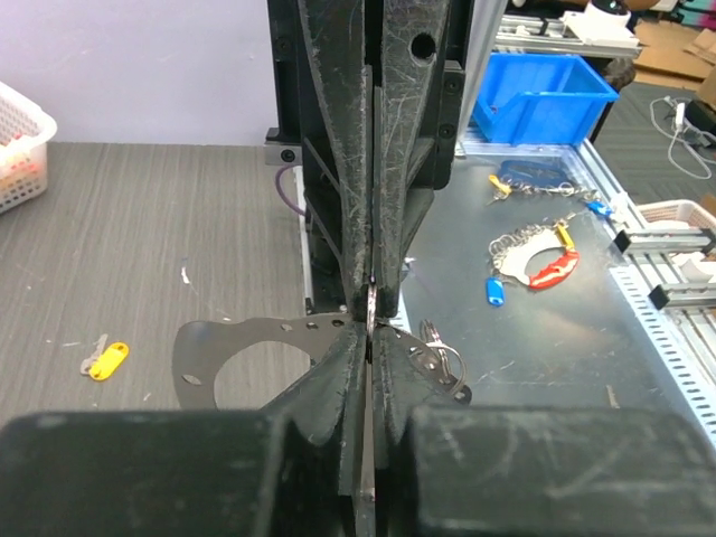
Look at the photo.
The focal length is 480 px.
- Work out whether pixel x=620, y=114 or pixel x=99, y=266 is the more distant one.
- Pixel x=620, y=114.
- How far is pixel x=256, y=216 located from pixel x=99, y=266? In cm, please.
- 21.7 cm.
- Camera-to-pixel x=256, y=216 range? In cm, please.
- 71.8 cm.
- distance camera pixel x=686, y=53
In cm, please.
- 355.3 cm.
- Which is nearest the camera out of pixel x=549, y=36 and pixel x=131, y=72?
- Pixel x=131, y=72.
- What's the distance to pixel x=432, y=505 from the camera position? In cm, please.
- 3.1 cm.
